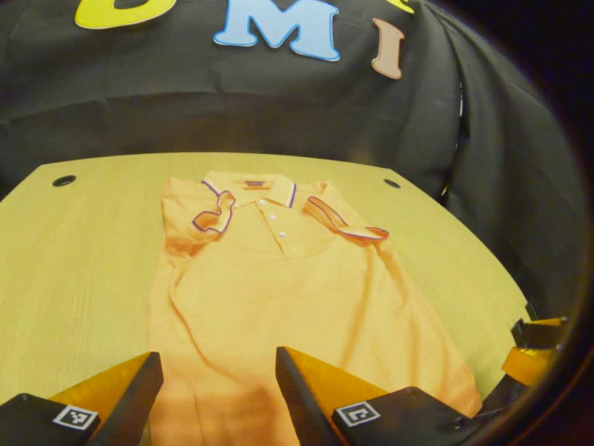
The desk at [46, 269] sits 18 cm from the camera.
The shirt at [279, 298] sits 25 cm from the camera.
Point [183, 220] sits 31 cm from the camera.
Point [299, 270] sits 30 cm from the camera.
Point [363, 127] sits 78 cm from the camera.
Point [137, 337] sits 16 cm from the camera.
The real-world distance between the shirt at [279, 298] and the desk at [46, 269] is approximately 28 cm.
